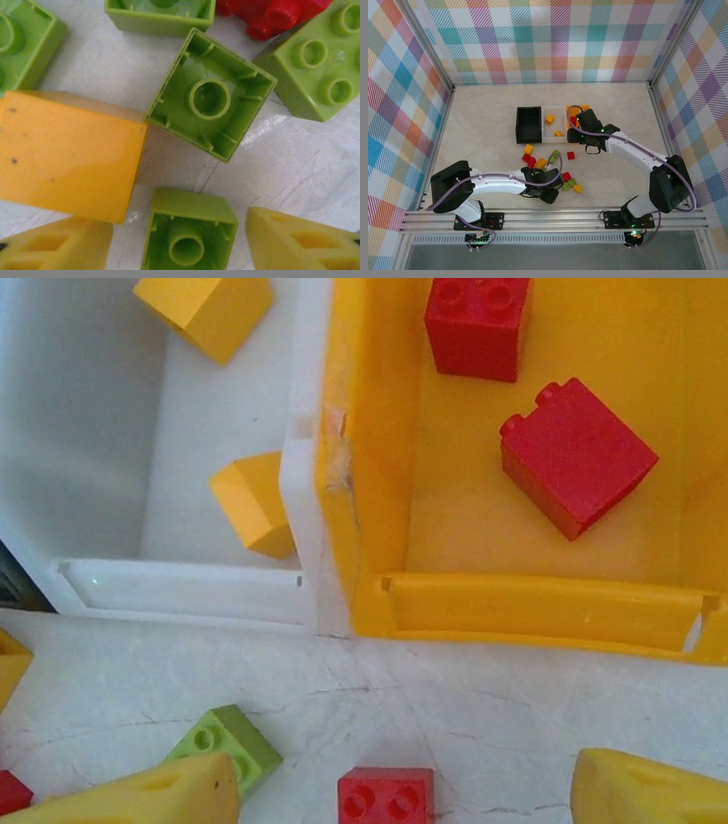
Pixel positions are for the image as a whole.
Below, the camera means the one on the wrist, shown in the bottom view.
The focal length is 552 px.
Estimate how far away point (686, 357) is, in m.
0.199
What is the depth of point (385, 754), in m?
0.211
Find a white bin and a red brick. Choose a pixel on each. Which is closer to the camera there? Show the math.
White bin: pixel (108, 445), depth ≈ 22.0 cm
Red brick: pixel (388, 820), depth ≈ 18.9 cm
Depths: 18.9 < 22.0
Answer: red brick
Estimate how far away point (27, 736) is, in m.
0.248
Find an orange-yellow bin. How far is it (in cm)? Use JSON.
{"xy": [541, 605], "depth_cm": 16.4}
